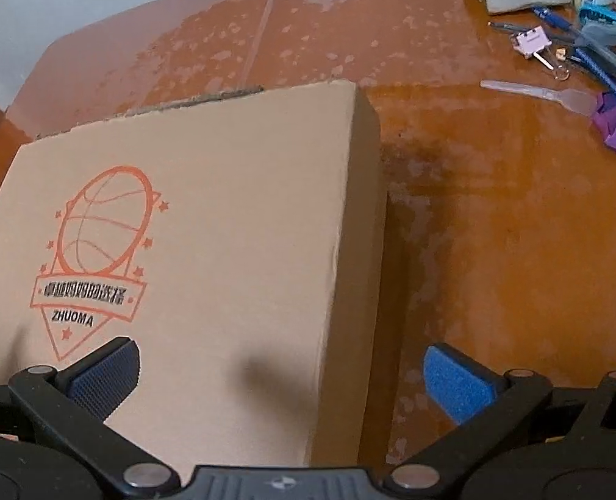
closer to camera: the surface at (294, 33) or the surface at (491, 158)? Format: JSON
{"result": "surface at (491, 158)"}
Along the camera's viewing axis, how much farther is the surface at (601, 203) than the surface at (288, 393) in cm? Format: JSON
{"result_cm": 10.0}
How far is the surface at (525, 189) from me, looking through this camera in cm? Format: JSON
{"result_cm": 30.4}
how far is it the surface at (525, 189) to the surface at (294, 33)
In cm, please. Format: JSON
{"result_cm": 30.8}
